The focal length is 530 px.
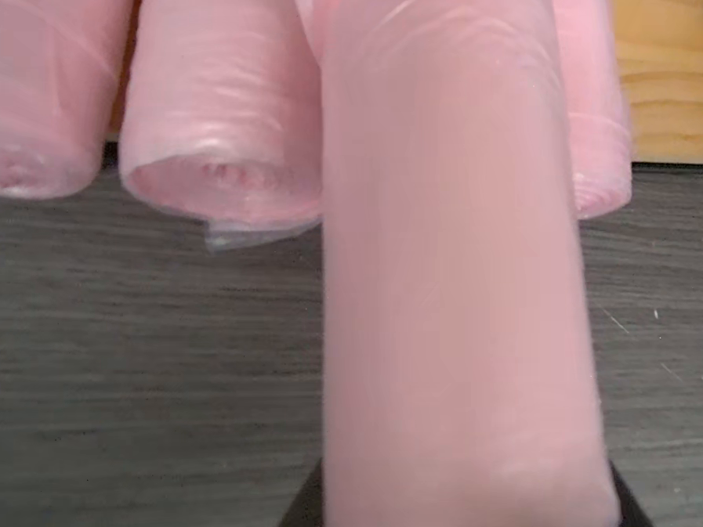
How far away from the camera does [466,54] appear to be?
0.076 m

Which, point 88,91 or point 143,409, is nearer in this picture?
point 88,91

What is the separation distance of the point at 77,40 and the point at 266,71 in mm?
44

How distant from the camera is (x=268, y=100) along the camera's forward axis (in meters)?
0.128

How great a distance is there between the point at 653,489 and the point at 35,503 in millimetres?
180

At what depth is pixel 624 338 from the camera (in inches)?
7.27

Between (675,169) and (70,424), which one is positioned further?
(675,169)

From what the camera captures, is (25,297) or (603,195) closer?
(603,195)

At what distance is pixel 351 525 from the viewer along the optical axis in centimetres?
6.7

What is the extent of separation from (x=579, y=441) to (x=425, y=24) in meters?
0.060

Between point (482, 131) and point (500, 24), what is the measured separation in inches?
0.80

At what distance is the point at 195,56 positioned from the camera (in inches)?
4.85

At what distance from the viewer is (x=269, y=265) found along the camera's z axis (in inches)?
6.95

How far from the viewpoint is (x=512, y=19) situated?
80 millimetres

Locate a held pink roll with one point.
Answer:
[444,218]

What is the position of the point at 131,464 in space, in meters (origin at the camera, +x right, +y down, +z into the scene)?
(-0.055, 0.048, 0.161)

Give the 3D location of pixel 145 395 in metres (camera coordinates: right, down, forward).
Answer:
(-0.054, 0.032, 0.165)

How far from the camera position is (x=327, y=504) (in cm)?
7.4
